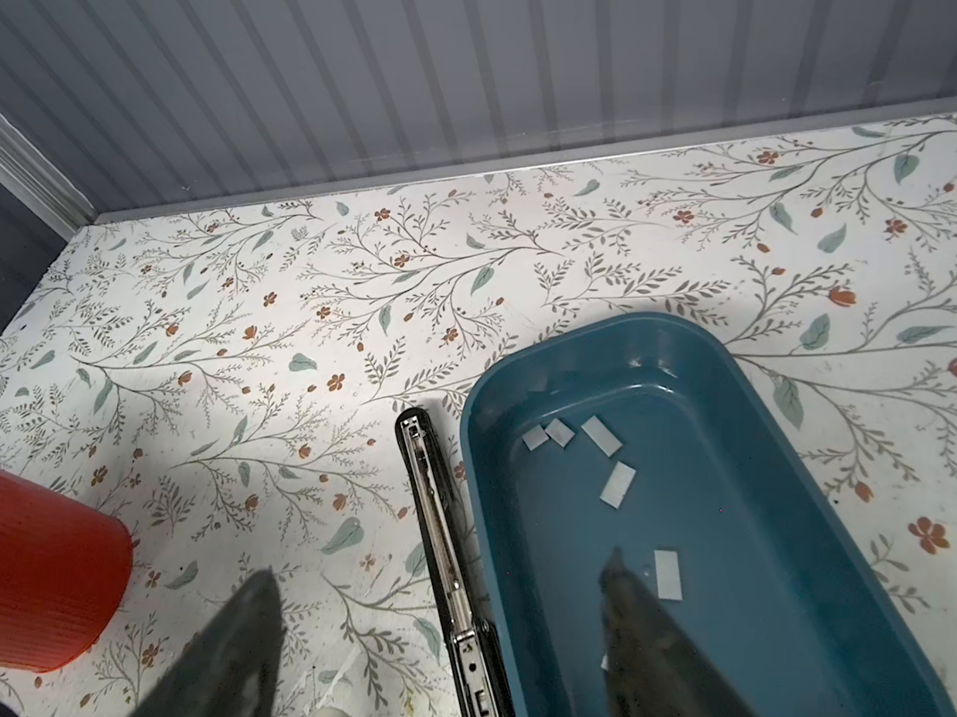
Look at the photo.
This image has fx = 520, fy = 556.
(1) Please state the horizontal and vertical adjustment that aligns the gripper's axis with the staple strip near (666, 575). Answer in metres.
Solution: You'd move 0.129 m right and 0.175 m down.
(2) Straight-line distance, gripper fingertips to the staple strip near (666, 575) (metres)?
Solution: I'd put it at 0.257 m.
